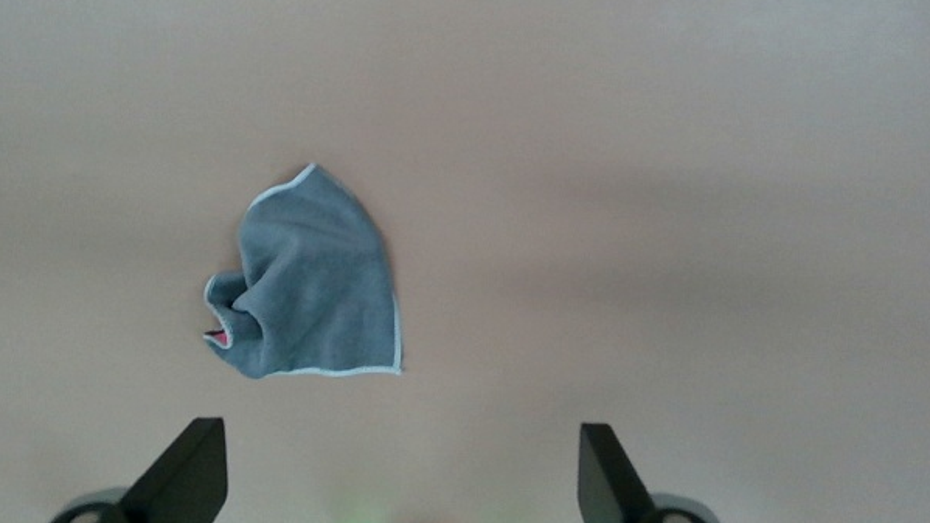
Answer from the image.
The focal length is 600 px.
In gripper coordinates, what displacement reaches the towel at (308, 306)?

4.8 inches to the left, then 3.0 inches down, then 16.3 inches forward

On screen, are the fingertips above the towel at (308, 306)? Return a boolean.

False

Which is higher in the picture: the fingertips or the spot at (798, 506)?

The fingertips

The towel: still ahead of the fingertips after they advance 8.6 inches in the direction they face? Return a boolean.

True

